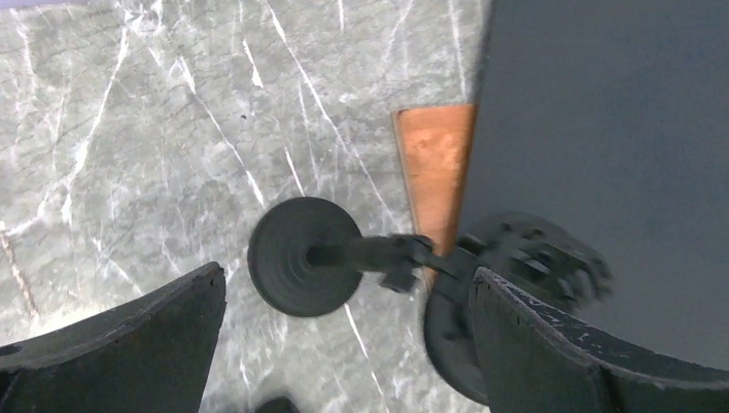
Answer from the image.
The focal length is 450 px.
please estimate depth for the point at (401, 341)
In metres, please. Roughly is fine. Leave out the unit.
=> 0.44
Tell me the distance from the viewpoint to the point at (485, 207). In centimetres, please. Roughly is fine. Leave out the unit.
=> 44
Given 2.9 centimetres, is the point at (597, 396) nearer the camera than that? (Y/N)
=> N
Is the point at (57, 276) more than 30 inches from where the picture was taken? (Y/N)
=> N
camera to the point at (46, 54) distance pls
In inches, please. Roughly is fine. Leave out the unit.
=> 13
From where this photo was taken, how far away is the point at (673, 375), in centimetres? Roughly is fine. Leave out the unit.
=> 6
